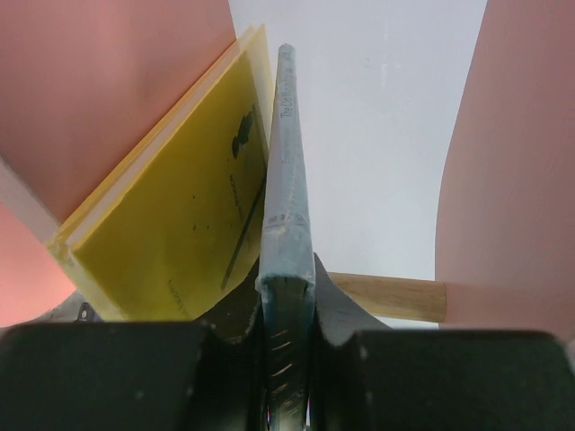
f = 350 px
To set a sponge in the same half of the image as the yellow book near 180,224, should the robot put it in the left or right half?
Answer: left
If the robot finishes with the yellow book near 180,224 and moves on to the pale blue book near 286,180, is its sideways motion in the image to the left or right?
Answer: right
